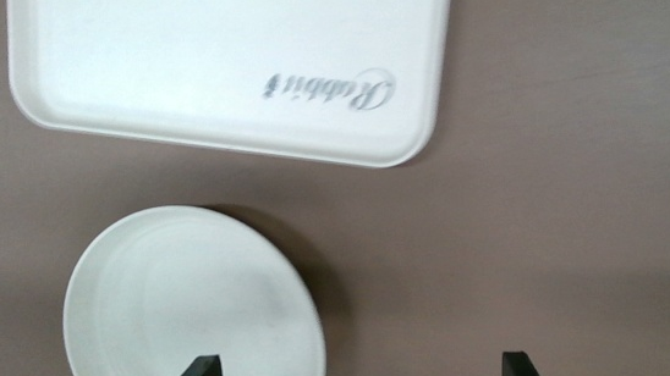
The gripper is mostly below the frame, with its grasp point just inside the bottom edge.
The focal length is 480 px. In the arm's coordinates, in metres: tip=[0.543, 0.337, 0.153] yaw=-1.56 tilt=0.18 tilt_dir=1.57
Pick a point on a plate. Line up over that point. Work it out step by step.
Plate: pixel (177, 285)
Where the gripper would land: (418, 253)
Error right in the picture: about -0.176 m
Error up in the picture: about -0.028 m
Picture right, in the arm's axes = (cos(yaw), sin(yaw)) = (cos(-1.56), sin(-1.56)) = (0.011, -1.000)
Picture up, in the arm's axes = (-sin(yaw), cos(yaw)) = (1.000, 0.011)
Move = error right * picture right + error up * picture up = -0.176 * (0.011, -1.000) + (-0.028) * (1.000, 0.011) = (-0.030, 0.176) m
Goal = tip + move = (0.543, 0.337) + (-0.030, 0.176) = (0.513, 0.513) m
Length of the move = sqrt((-0.030)^2 + 0.176^2) = 0.179 m
Lined up before the move (within 0.02 m)? 0.179 >= 0.02, so no
